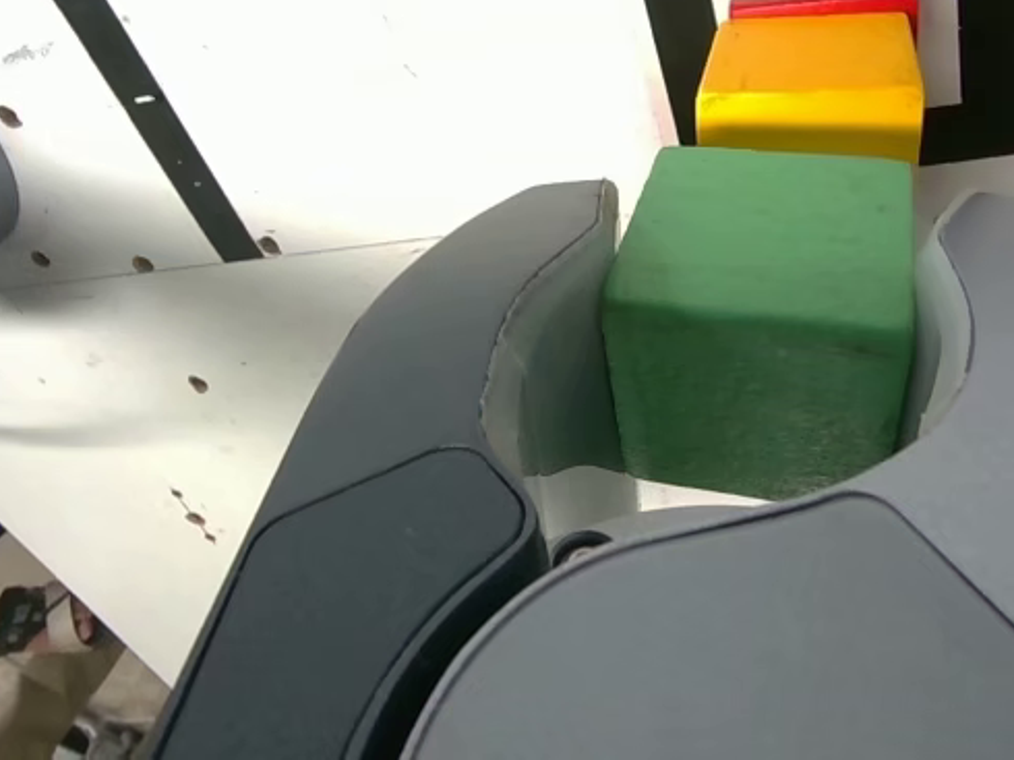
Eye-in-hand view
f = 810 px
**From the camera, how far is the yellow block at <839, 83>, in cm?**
about 14.5 centimeters

